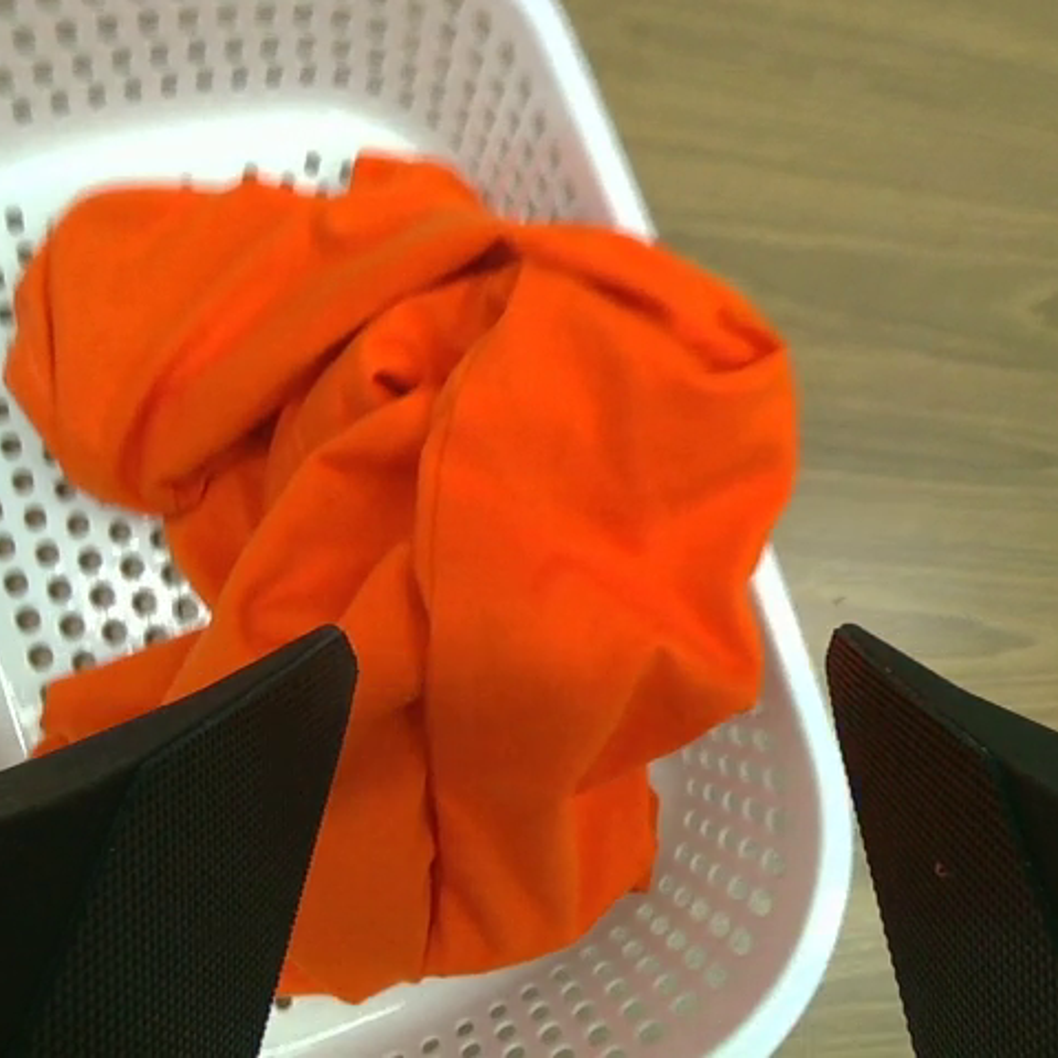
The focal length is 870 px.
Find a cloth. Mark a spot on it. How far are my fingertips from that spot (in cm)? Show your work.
Where the fingertips would meet: pixel (587, 635), depth ≈ 14.9 cm
Cloth: pixel (435, 428), depth ≈ 20.1 cm
Ahead = object depth − fingertip depth = 20.1 − 14.9 = 5.2 cm
Right of the fingertips ≈ -3.7 cm
Down from the fingertips ≈ -4.2 cm
Total distance = √(ahead² + right² + down²) = √(5.2² + (-3.7)² + (-4.2)²) = 7.6 cm
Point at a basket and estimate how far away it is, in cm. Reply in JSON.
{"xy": [45, 100], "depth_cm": 26.2}
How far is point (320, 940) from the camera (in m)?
0.23
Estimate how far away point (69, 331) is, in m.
0.25
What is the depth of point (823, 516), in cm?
34.5
